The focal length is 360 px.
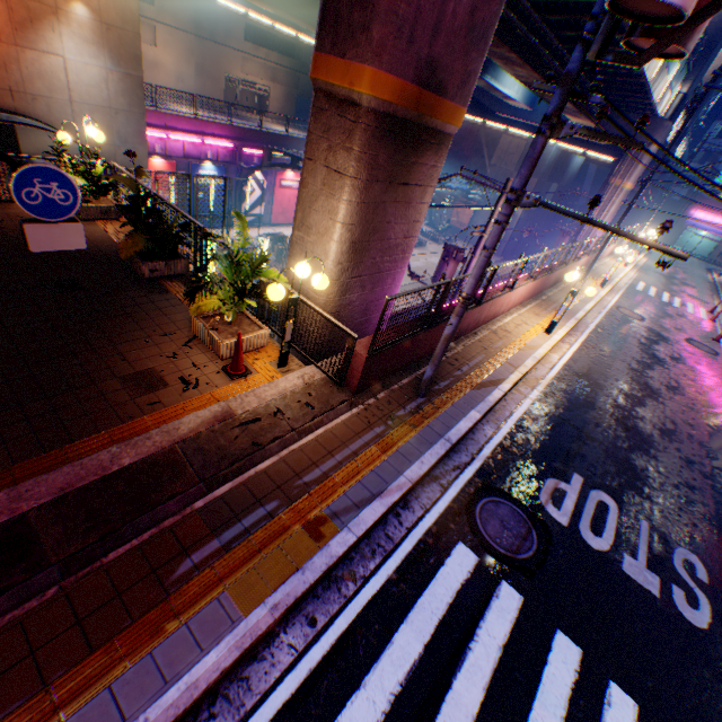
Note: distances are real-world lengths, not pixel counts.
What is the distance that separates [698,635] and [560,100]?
782 centimetres

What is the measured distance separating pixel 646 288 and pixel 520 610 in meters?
27.5

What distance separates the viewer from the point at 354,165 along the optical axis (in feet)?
20.3

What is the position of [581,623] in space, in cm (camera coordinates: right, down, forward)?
(304, 362, 498)

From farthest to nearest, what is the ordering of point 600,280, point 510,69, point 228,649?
1. point 600,280
2. point 510,69
3. point 228,649

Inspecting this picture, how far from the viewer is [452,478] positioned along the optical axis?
6457mm

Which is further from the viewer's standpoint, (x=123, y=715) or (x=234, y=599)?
(x=234, y=599)

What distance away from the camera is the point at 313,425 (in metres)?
6.27

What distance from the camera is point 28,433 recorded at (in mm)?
4668

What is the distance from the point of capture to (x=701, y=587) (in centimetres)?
599

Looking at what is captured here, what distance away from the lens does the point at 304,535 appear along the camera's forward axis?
15.5 ft

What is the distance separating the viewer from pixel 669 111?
83.3ft

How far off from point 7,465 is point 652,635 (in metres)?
8.77

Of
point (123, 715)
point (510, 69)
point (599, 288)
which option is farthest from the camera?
point (599, 288)

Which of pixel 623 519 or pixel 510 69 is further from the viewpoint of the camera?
pixel 510 69

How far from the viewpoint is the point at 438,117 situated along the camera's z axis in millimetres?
6863

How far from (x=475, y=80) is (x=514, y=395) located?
6936 mm

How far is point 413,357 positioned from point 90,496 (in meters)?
6.32

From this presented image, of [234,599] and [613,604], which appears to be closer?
[234,599]

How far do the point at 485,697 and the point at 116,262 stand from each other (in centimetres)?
1048

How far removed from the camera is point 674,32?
3.98m

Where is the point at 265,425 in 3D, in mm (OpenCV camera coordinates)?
(-1545, 1051, 5852)

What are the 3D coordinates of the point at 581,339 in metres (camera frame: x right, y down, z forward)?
(8.35, -0.83, 13.66)
